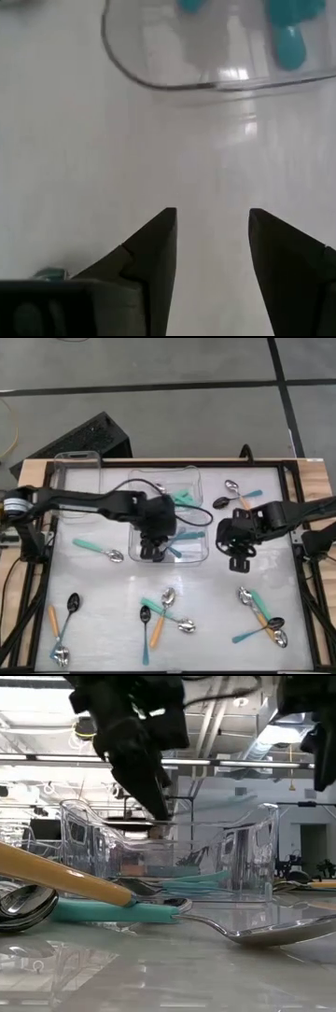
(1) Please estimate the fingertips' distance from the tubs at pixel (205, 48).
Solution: 18.2 centimetres
